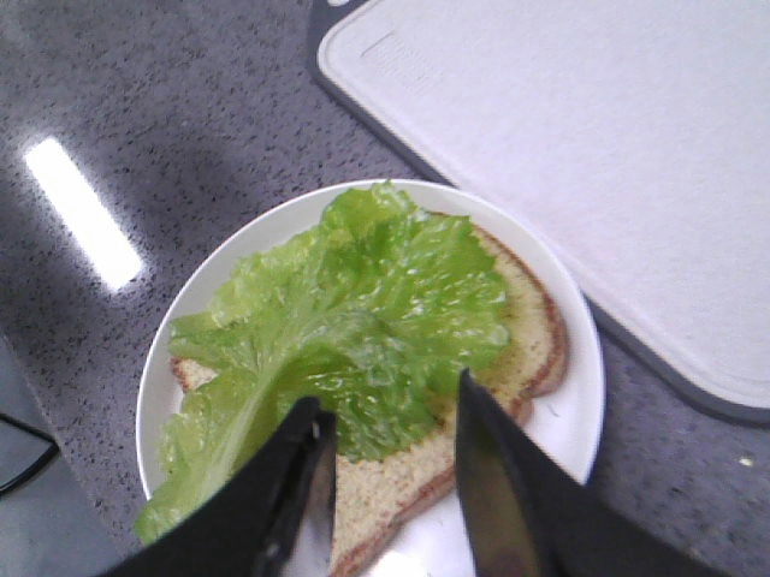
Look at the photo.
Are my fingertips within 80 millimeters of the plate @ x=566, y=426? No
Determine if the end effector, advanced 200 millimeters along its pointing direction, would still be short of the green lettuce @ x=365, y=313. No
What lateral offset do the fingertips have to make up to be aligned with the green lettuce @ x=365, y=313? Left 10 millimeters
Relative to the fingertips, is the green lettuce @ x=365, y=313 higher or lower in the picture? Higher
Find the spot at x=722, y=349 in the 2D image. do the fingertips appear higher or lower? Lower
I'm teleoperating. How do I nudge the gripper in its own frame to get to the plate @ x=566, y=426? Right 62 millimeters / down 54 millimeters / forward 82 millimeters
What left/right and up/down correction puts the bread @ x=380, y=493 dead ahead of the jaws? Left 4 millimeters / down 74 millimeters
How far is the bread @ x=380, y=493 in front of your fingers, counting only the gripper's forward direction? 70 millimeters
